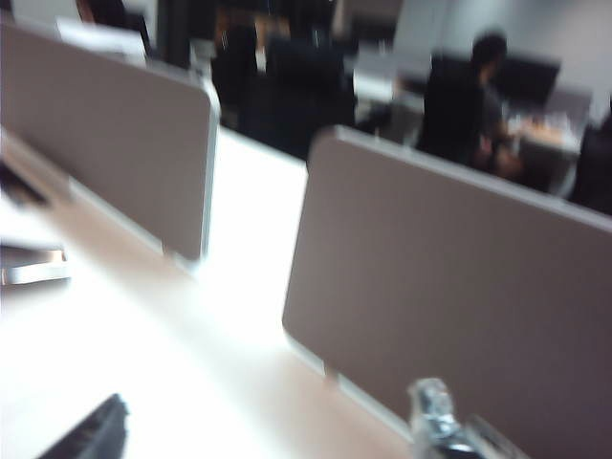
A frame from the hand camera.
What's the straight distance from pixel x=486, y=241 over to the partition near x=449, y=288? 6.5 cm
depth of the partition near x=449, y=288 44.4 cm
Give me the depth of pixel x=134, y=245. 85.0 cm
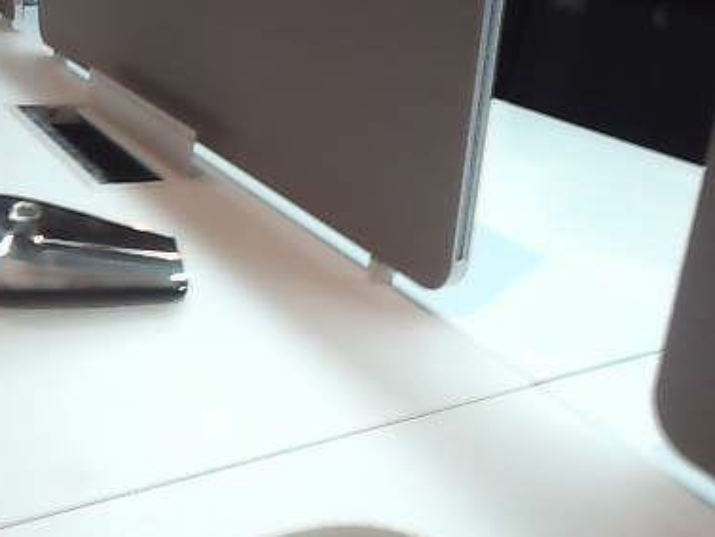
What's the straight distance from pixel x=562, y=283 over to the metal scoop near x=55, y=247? 42.4 cm
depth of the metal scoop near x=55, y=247 64.4 cm
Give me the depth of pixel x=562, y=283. 77.3 cm
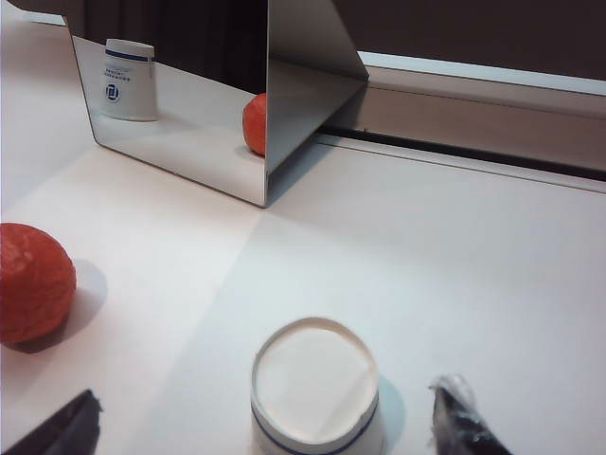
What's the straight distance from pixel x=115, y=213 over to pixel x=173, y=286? 9.8 cm
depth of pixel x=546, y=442 23.8 cm
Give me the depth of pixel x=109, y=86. 38.0 cm
